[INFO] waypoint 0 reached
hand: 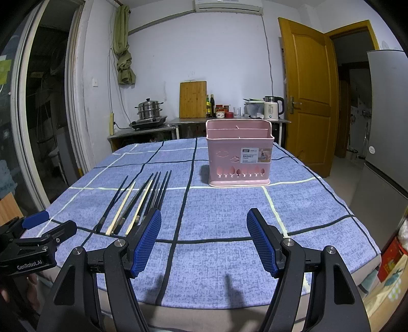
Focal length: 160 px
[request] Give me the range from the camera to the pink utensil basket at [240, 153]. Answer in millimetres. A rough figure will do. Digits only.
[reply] 319
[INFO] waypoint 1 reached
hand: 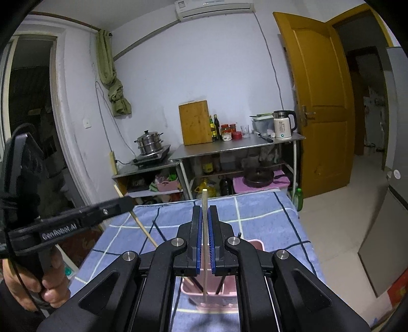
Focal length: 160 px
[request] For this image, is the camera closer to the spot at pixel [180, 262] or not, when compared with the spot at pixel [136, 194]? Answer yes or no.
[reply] Yes.
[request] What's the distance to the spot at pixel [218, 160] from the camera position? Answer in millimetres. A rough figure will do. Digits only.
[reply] 1611
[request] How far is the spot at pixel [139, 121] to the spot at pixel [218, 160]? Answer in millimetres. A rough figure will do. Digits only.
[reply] 998
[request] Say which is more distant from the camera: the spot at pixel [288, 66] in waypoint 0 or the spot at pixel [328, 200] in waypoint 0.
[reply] spot at pixel [288, 66] in waypoint 0
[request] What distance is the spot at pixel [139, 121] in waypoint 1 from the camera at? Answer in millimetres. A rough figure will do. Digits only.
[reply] 1644
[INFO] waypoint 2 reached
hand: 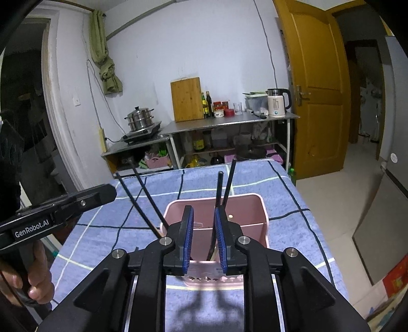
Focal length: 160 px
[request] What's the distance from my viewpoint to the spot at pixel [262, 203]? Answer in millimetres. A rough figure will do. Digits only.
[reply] 212
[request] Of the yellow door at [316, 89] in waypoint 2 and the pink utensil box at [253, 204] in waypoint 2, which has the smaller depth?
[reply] pink utensil box
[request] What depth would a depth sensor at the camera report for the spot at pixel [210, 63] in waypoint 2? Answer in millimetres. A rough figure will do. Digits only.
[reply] 1297
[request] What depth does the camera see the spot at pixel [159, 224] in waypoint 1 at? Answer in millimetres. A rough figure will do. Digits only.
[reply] 566
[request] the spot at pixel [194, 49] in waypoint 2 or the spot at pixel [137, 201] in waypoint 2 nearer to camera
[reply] spot at pixel [137, 201] in waypoint 2
